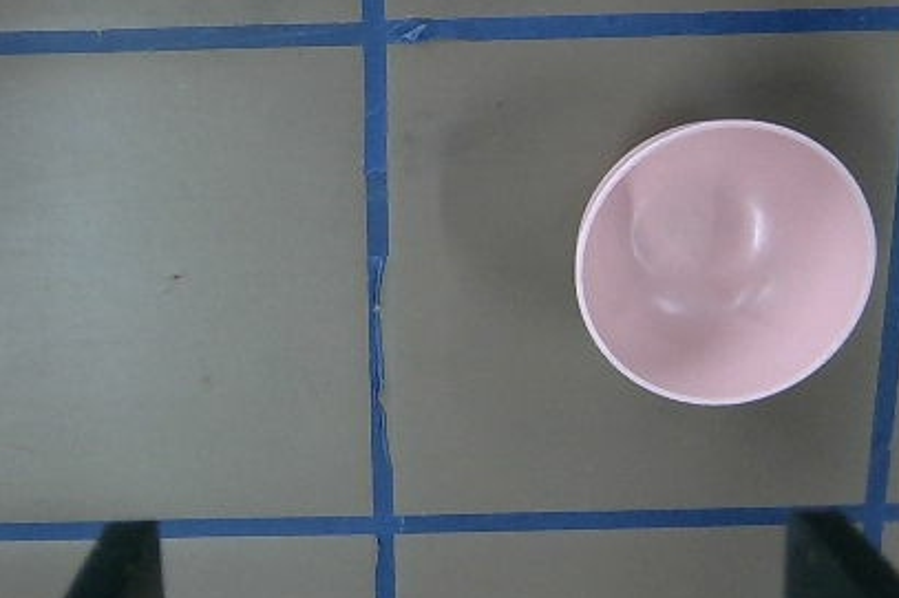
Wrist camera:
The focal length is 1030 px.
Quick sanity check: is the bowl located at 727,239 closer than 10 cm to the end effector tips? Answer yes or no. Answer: no
